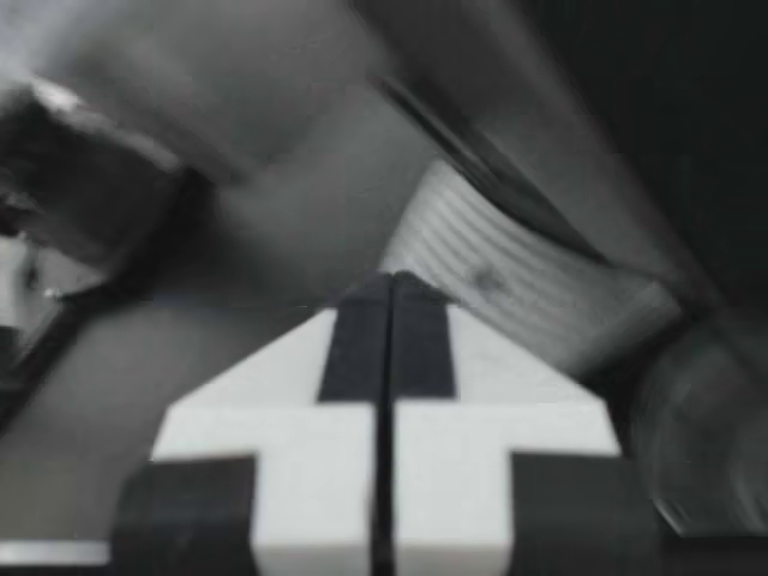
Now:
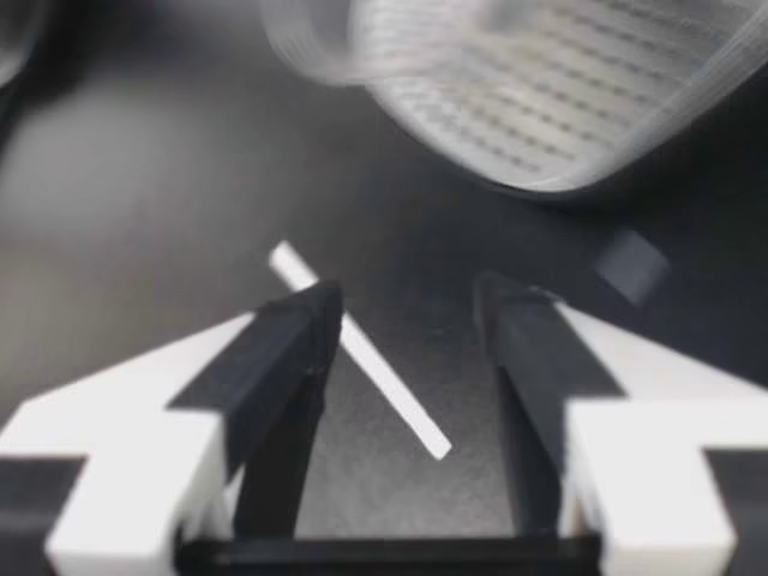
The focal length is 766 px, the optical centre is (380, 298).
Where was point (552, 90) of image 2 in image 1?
[486, 316]
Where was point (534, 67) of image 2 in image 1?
[474, 301]
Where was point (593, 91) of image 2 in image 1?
[513, 318]
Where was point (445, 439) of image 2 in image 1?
out of view
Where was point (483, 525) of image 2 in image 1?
out of view
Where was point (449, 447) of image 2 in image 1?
out of view
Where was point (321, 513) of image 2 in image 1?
out of view
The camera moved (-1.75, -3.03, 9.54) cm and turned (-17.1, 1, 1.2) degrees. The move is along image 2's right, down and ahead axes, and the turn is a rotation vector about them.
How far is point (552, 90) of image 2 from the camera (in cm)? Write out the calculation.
Same point in image 1: (486, 316)
Lens distortion: small
With the camera's turn undone = (486, 316) rotated by (17.1, -1, -1.2) degrees = (474, 80)
Parallax in x = 474 - 552 = -78 px
Pixels from centre = 474 - 380 = 94 px
Depth = (focal length · move right - pixels from centre · move ahead) / parallax = (766 · (-1.75) - 94 · 9.54) / (-78) = (-1340.5 - 896.76) / (-78) = -2237.26 / (-78) = 28.7 cm
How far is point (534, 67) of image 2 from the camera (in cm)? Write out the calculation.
Same point in image 1: (474, 301)
Lens distortion: small
With the camera's turn undone = (474, 301) rotated by (17.1, -1, -1.2) degrees = (462, 64)
Parallax in x = 462 - 534 = -72 px
Pixels from centre = 462 - 380 = 82 px
Depth = (focal length · move right - pixels from centre · move ahead) / parallax = (766 · (-1.75) - 82 · 9.54) / (-72) = (-1340.5 - 782.28) / (-72) = -2122.78 / (-72) = 29.5 cm
